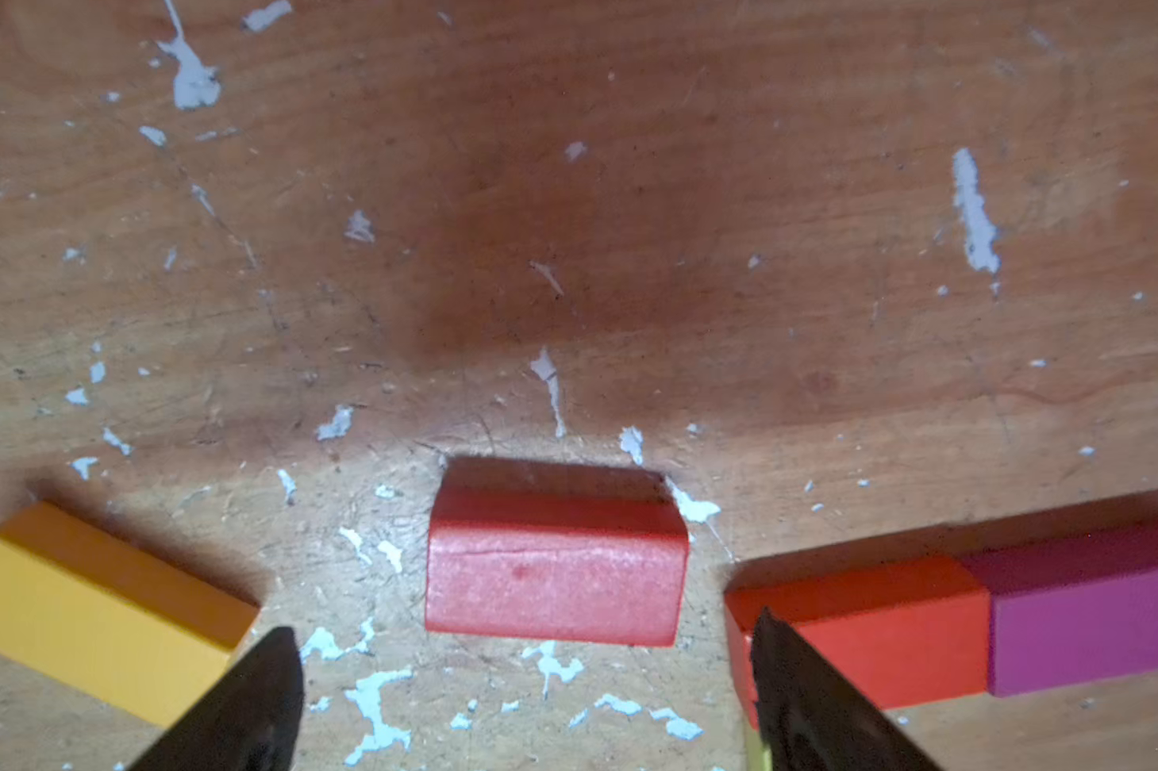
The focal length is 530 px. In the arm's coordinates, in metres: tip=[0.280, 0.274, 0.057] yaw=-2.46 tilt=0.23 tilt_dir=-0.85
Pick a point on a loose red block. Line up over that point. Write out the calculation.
Loose red block: pixel (552, 573)
Where the gripper would land: (534, 556)
Error right in the image ≈ 0.005 m
Error up in the image ≈ -0.004 m
Image right, in the arm's axes = (cos(yaw), sin(yaw)) = (cos(-2.46), sin(-2.46)) = (-0.777, -0.630)
Image up, in the arm's axes = (-sin(yaw), cos(yaw)) = (0.630, -0.777)
Move = error right × image right + error up × image up = 0.005 × (-0.777, -0.630) + (-0.004) × (0.630, -0.777) = (-0.006, 0.000) m
Goal = tip + move = (0.280, 0.274) + (-0.006, 0.000) = (0.274, 0.274) m
Length of the move = √((-0.006)² + 0.000²) = 0.006 m
Lined up before the move (within 0.02 m)? 0.006 < 0.02, so yes
